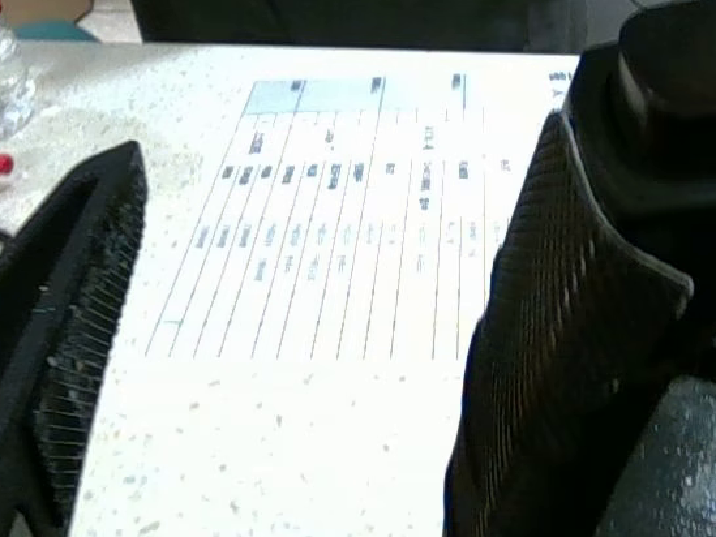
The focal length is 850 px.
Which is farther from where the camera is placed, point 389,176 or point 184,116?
point 184,116

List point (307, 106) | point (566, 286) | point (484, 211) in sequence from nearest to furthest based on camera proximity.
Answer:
point (566, 286)
point (484, 211)
point (307, 106)

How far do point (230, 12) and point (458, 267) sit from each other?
0.336 m

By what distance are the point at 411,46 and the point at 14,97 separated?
0.839 ft

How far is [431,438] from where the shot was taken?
0.278 m

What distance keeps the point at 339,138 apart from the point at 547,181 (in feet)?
1.071

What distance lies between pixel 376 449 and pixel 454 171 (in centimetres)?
15.1

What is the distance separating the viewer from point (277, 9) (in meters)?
0.575

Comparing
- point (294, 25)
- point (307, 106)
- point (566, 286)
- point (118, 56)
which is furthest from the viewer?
point (294, 25)

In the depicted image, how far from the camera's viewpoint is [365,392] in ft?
0.963

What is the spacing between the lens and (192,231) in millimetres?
370

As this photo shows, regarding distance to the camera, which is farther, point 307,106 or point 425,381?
point 307,106

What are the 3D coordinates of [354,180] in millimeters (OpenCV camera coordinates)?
(-1, -40, 384)

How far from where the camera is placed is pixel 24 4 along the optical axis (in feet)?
7.684

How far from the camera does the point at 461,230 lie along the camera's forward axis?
35.2 centimetres

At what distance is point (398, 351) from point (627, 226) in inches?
9.17

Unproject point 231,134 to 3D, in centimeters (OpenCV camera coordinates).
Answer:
(-6.3, -6.7, 42.5)

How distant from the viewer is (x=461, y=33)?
21.64 inches

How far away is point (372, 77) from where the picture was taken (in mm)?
453

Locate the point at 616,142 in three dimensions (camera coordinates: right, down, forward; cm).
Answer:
(2.4, -1.2, 8.0)

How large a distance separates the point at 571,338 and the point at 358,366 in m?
0.216

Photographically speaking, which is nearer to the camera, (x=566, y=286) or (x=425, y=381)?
(x=566, y=286)

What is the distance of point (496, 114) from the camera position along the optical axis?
1.351 ft
